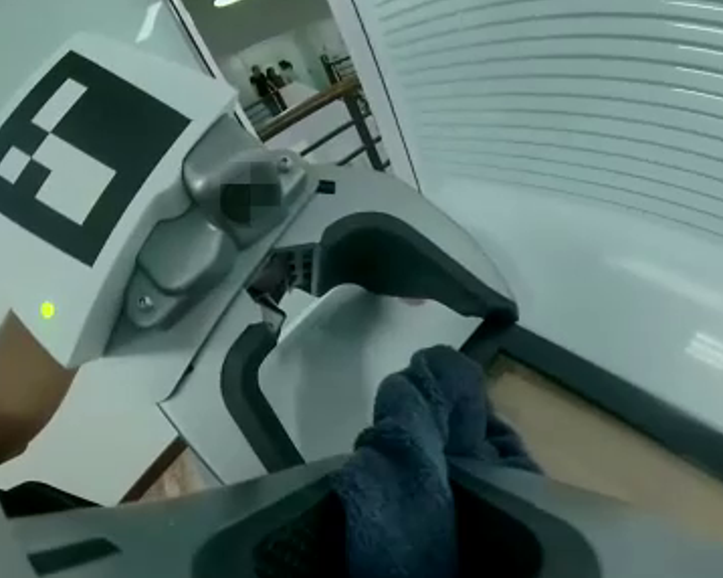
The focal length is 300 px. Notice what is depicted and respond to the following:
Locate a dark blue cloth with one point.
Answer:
[408,486]

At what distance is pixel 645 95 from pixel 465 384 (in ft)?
1.15

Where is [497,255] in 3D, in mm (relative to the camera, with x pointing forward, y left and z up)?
(181, -86, 22)

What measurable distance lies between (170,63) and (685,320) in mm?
235

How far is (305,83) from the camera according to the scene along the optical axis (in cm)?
271.0

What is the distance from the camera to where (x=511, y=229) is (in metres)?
0.19

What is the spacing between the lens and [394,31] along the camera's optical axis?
37.4cm

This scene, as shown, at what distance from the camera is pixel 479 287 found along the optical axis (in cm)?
12.4

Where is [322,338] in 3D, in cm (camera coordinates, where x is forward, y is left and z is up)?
(19.4, 2.5, -3.1)

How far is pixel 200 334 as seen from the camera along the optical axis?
0.10 m

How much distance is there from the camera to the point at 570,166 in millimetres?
318

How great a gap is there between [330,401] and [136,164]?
0.13 m

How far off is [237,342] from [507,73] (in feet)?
1.34

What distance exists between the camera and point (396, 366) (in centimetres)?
15.4

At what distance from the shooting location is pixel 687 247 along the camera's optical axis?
0.12m

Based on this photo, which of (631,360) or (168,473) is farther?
(168,473)

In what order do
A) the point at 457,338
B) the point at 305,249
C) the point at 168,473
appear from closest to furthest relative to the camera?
the point at 305,249 → the point at 457,338 → the point at 168,473

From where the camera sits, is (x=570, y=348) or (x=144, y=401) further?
(x=570, y=348)
